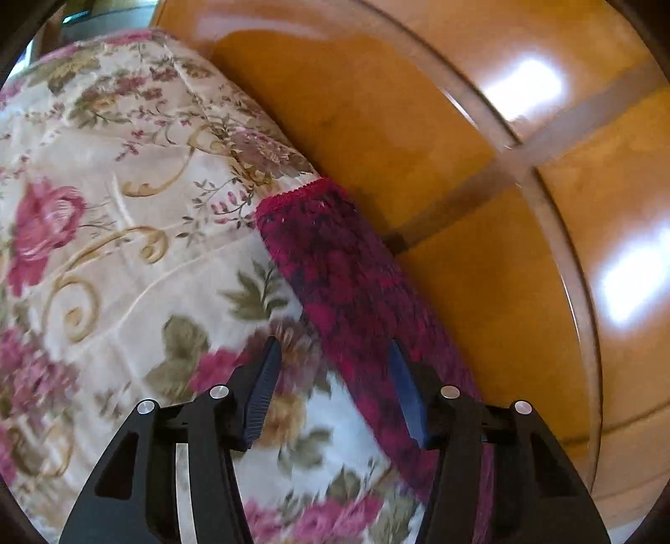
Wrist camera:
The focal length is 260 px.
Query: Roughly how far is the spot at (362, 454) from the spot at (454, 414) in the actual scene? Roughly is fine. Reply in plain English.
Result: The distance separating the spot at (362, 454) and the spot at (454, 414) is roughly 0.09 meters.
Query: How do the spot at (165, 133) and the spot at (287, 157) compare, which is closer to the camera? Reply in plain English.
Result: In this photo, of the spot at (165, 133) and the spot at (287, 157), the one closer to the camera is the spot at (165, 133).
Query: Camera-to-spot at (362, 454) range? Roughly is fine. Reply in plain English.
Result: Judging by eye, the spot at (362, 454) is 0.13 meters from the camera.
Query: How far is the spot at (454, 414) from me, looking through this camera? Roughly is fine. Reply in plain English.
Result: From the viewpoint of this photo, the spot at (454, 414) is 0.06 meters away.
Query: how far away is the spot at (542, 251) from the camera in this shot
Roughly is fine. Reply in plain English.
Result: The spot at (542, 251) has a depth from the camera of 0.17 meters.
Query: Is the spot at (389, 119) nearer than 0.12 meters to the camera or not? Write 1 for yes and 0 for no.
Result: 0
